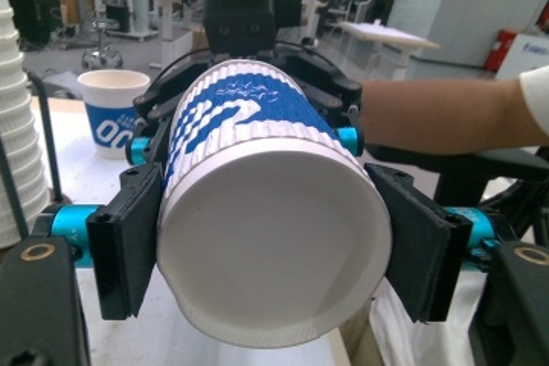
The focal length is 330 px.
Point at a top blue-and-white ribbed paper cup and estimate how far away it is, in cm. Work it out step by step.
Pixel: (275, 232)
Edge pixels: (167, 281), (340, 145)
Apparent size = sqrt((340 - 167)**2 + (281 - 145)**2) = 220 px
Actual size ~ 5.4 cm
Distance from the camera = focal length * actual size / apparent size = 330 * 5.4 / 220 = 8.1 cm
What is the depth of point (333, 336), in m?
0.23
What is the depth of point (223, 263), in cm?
8.1
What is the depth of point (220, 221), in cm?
7.7
